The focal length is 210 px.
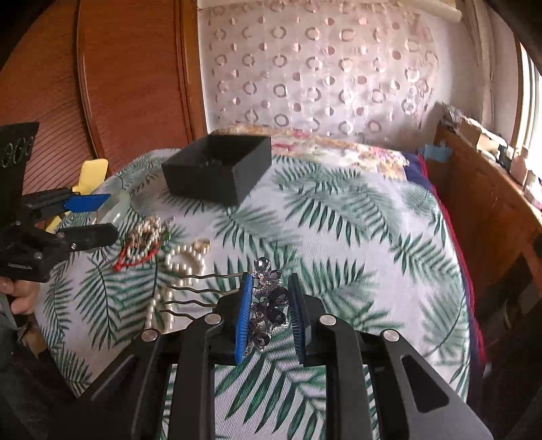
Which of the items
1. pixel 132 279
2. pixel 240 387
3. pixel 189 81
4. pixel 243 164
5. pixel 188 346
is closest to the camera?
pixel 188 346

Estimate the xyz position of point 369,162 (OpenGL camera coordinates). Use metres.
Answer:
(0.550, 0.366, -1.030)

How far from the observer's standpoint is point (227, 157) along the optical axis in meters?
0.352

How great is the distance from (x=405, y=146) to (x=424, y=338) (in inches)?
83.33

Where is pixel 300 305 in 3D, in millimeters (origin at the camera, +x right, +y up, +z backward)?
(14, -35, -88)

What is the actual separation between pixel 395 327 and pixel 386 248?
93 millimetres

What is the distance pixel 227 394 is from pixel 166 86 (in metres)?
1.422

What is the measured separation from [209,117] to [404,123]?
211.3cm

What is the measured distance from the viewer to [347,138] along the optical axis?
184.9 centimetres

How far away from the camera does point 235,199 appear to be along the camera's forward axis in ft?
0.857

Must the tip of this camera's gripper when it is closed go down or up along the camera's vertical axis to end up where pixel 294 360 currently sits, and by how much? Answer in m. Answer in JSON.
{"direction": "down", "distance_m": 0.063}

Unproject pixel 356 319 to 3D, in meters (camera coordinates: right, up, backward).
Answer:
(0.072, -0.076, -0.153)

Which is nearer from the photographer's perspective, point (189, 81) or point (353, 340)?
point (353, 340)

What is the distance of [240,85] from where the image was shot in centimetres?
178.8

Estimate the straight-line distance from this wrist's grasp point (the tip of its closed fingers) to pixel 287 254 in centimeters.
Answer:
8.2

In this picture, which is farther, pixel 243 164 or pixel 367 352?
pixel 243 164

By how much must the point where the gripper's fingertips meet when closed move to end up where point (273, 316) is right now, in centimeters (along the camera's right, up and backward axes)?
(0.1, -1.5, 1.4)

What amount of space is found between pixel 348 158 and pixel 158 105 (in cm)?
115.2

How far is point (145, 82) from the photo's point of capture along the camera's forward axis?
30.94 inches

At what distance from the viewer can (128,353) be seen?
5.2 cm

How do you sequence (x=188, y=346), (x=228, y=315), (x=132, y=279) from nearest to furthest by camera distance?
(x=188, y=346), (x=228, y=315), (x=132, y=279)

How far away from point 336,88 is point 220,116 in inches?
51.65

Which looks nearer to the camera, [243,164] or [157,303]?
[157,303]

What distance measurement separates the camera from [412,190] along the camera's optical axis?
29.1 cm

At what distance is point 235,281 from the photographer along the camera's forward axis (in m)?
0.188

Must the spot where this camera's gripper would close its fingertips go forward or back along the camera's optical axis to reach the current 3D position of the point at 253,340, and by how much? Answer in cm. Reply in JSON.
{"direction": "back", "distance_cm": 2.1}

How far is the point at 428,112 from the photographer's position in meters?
1.314
